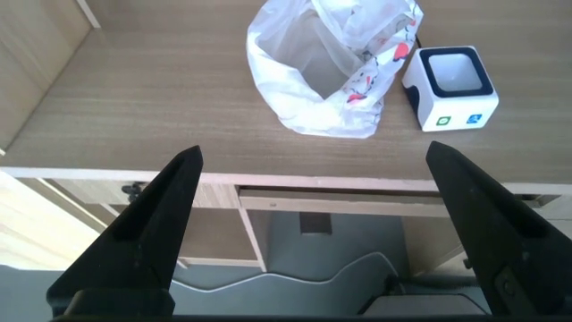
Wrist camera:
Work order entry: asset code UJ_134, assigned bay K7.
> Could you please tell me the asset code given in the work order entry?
The asset code is UJ_134.
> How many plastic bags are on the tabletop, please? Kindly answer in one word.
One
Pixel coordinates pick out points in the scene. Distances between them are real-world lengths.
> Distance of point (323, 226) relative to point (212, 270)?
414 millimeters.
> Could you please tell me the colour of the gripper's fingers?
Black
> How much distance lies between point (251, 156) and the shopping bag at (326, 72), point to point?
200 millimeters.
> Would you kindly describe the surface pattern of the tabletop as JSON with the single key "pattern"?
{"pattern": "wood grain"}
> which one is more distant the shopping bag at (326, 72) or point (325, 116)
The shopping bag at (326, 72).
> Where along the depth axis is point (323, 226), counting from the camera?
1070 millimeters.
